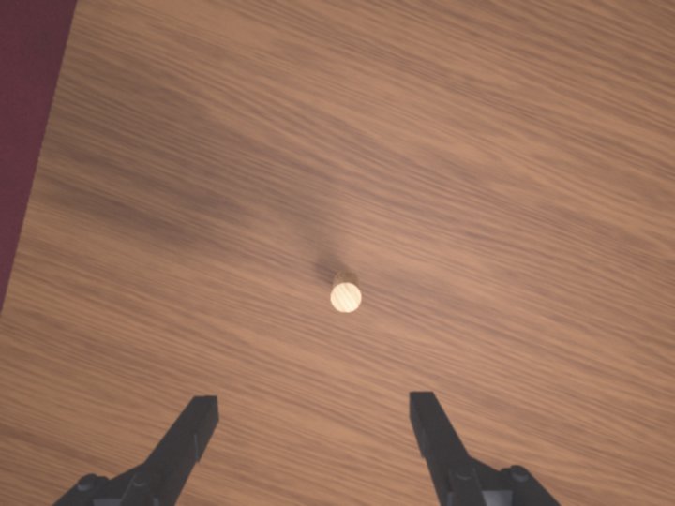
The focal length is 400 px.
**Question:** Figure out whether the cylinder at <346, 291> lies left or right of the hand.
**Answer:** The cylinder at <346, 291>? right.

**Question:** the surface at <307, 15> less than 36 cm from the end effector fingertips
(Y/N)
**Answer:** Y

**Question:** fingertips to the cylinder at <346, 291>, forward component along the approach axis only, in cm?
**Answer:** Something like 8.9 cm.

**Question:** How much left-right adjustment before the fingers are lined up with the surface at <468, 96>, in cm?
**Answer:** Maybe 9.4 cm to the right.

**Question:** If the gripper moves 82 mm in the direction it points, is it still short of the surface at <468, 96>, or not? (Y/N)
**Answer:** Y

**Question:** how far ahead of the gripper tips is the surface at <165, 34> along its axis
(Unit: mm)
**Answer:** 132 mm more.

